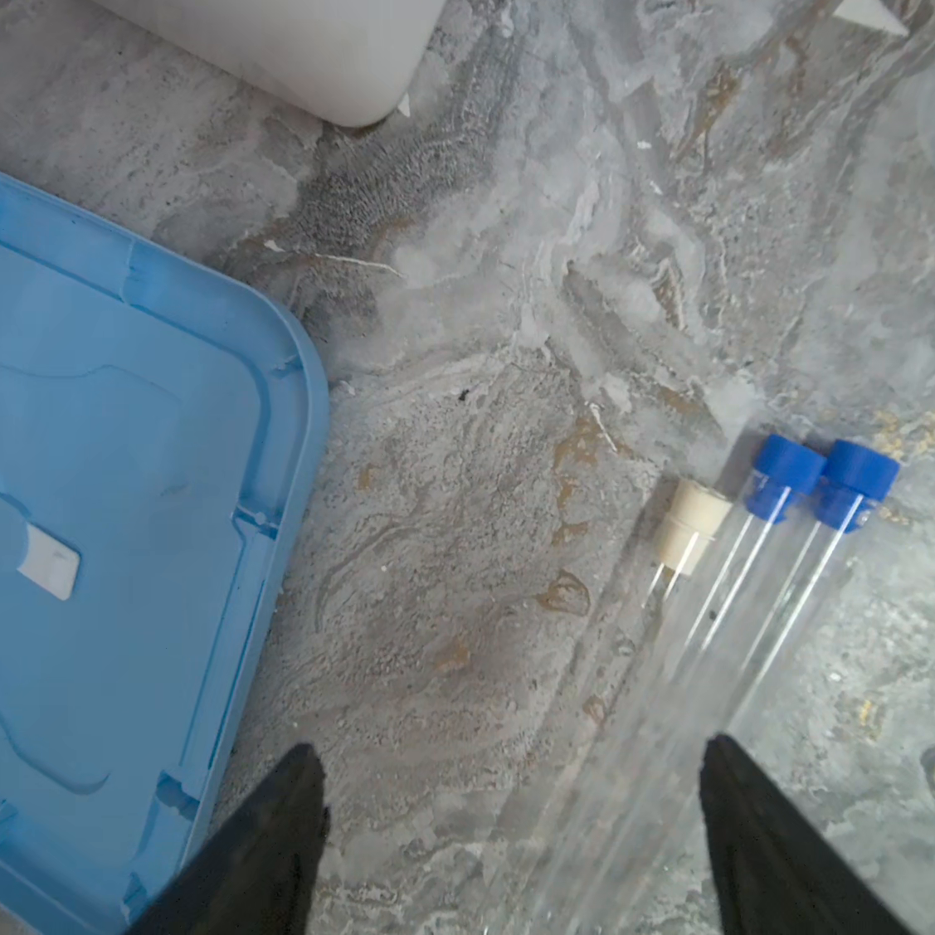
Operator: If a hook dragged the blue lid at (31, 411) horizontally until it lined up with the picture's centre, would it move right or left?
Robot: right
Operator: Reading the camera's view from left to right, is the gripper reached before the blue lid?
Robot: no
